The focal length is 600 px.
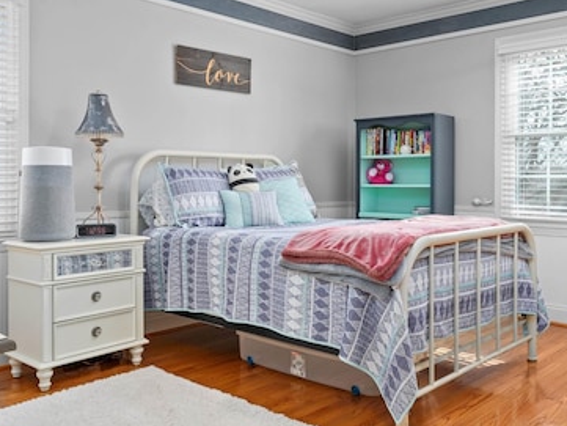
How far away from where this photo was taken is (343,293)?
2.70 meters

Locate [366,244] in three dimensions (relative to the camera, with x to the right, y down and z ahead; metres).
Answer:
(0.37, 0.14, 2.60)

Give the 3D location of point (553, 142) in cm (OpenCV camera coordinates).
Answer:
(206, -54, 442)

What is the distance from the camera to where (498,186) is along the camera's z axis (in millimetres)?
4693

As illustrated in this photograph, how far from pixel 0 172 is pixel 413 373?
2.59 metres

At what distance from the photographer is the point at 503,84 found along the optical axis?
4.65 meters

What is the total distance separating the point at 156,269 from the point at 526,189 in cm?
288

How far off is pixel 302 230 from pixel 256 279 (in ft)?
1.62

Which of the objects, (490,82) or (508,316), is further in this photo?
(490,82)

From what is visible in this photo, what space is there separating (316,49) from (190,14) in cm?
138

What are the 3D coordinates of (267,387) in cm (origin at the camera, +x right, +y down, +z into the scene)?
(-8, 90, 311)

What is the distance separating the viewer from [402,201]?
529 cm

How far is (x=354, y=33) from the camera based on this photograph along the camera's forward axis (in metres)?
5.71

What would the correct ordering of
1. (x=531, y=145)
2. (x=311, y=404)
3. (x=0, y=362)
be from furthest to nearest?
(x=531, y=145) > (x=0, y=362) > (x=311, y=404)

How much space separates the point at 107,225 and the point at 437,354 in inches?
79.0

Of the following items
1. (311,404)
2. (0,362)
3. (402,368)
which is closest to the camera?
(402,368)

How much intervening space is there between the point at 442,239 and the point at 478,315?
57 centimetres

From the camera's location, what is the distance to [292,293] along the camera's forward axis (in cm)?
294

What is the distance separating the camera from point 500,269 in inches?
125

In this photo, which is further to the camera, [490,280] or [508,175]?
[508,175]

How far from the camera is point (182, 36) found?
435 centimetres

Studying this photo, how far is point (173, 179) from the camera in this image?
3907mm

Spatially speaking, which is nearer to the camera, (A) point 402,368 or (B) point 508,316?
(A) point 402,368
